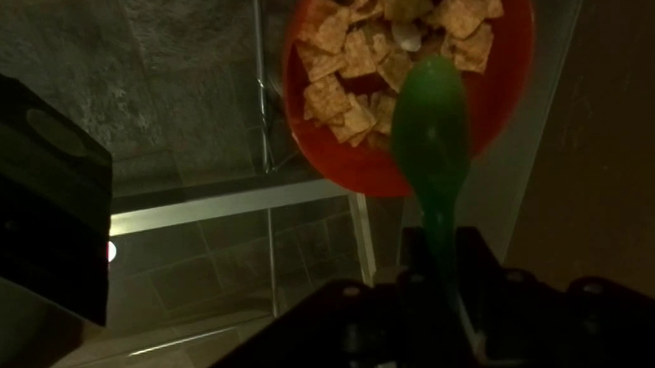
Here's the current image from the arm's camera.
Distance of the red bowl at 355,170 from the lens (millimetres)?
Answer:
238
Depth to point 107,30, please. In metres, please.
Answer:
0.91
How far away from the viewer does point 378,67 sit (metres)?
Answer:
0.22
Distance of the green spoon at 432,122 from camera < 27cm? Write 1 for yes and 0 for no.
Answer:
1
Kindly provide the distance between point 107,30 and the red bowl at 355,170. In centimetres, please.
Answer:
84
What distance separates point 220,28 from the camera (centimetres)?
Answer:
97
